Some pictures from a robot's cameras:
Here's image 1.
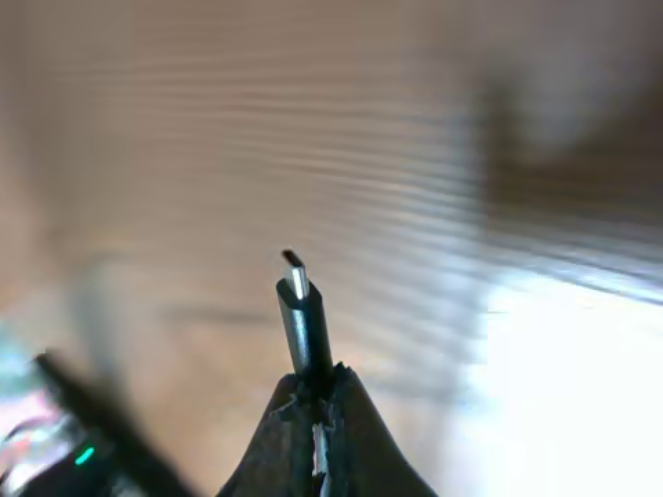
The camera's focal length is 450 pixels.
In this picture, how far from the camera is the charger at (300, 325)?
Roughly 8.4cm.

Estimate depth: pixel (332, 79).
Roughly 12.1cm.

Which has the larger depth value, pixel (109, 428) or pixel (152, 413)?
Pixel (109, 428).

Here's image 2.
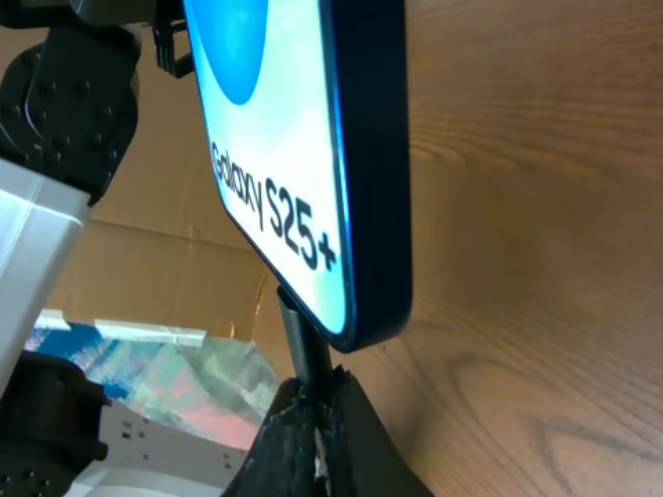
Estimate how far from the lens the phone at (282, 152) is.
Roughly 5.5cm.

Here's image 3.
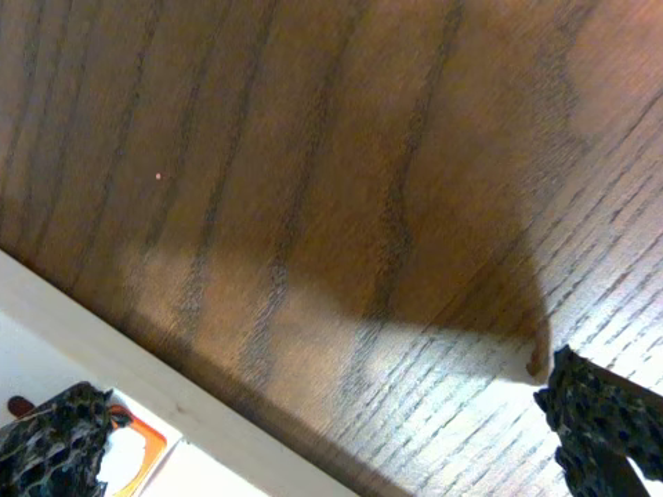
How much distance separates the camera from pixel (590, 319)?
Roughly 9.8cm.

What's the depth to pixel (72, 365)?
Roughly 9.7cm.

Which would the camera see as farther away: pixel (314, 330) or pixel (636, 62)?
Pixel (314, 330).

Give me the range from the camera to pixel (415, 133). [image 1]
Roughly 11.2cm.

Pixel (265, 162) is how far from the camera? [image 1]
Roughly 14.9cm.

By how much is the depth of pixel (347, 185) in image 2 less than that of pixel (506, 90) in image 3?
4.5cm.

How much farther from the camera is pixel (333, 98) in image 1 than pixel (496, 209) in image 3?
2.9cm.

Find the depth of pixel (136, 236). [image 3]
Roughly 10.5cm.

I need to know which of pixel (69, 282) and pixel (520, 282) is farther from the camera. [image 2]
Pixel (69, 282).

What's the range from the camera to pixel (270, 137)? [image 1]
Roughly 14.3cm.

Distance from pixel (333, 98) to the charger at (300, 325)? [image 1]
Roughly 6.8cm.

